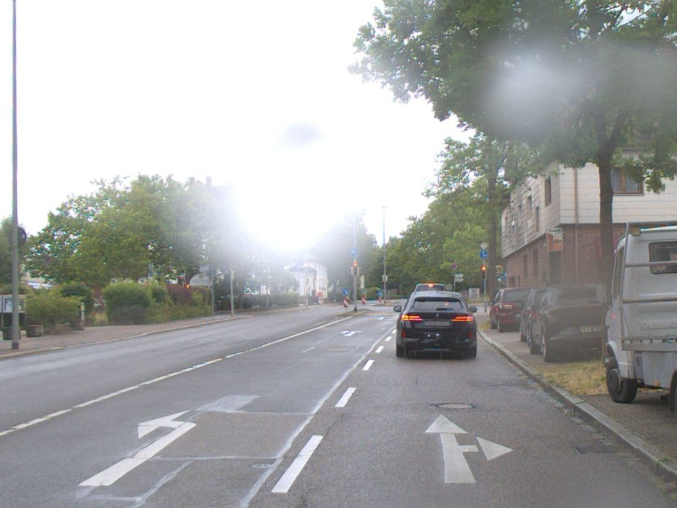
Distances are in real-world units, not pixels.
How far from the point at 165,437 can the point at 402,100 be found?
30.1 feet

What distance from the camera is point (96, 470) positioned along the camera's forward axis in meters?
8.77

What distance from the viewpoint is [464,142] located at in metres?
40.1

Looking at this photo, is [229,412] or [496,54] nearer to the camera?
[229,412]

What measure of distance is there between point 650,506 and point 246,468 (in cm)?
339

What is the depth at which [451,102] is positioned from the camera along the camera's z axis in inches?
668

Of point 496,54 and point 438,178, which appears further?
point 438,178

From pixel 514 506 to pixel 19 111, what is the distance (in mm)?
27065

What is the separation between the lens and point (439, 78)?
17562 mm

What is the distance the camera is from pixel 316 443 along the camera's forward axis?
1000cm

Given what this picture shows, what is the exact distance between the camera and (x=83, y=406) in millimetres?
13588

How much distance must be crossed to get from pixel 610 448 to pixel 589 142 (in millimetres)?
9248

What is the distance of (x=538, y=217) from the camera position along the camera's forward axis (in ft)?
153

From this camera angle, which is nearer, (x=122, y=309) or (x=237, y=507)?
(x=237, y=507)

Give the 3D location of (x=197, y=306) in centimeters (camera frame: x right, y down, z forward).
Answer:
(-878, 315, 6478)

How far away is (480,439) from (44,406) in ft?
20.5

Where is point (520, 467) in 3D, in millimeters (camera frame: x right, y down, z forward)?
(1576, 1767, 8647)

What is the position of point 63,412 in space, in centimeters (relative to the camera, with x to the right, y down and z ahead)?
(-333, 186, 1274)

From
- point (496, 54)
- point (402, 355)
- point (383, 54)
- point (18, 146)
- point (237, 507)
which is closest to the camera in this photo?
point (237, 507)

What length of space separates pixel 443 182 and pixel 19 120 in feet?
52.8

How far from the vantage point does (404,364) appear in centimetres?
2037

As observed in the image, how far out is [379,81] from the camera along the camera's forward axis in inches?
702

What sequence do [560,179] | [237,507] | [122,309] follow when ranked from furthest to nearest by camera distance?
[122,309]
[560,179]
[237,507]
